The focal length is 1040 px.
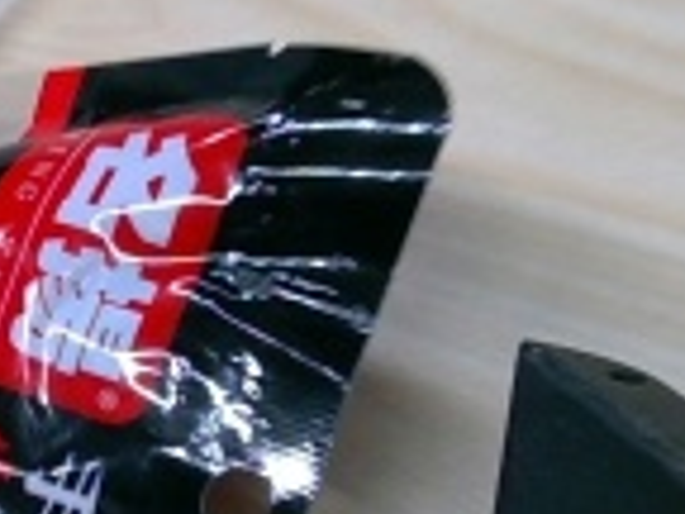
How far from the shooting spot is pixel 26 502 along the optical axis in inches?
4.77

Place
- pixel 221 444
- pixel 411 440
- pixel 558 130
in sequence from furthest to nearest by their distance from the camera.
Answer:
1. pixel 558 130
2. pixel 411 440
3. pixel 221 444

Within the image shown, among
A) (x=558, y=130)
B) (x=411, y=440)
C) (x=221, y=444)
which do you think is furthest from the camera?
(x=558, y=130)

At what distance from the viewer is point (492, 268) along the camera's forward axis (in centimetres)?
16.9

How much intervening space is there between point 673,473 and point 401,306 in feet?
0.286

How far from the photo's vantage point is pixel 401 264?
0.561 ft

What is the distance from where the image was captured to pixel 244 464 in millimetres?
101

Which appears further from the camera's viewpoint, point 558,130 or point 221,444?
point 558,130

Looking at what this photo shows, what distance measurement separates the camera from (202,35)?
205 millimetres

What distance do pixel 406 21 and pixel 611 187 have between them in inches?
2.01

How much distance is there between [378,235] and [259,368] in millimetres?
20

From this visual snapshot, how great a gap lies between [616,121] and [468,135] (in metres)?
0.023

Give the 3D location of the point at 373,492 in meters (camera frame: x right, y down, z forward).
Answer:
(0.004, 0.033, 0.149)

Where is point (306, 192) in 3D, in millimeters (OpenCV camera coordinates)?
(-5, -8, 130)

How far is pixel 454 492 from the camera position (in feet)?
0.487

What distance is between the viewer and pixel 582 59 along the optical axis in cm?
19.1

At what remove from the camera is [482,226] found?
6.85 inches

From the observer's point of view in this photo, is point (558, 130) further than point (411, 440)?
Yes

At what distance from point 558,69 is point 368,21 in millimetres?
35

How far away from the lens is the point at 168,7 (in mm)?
211

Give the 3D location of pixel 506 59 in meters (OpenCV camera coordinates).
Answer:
(0.027, -0.034, 0.193)

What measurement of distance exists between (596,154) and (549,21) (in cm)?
3.1
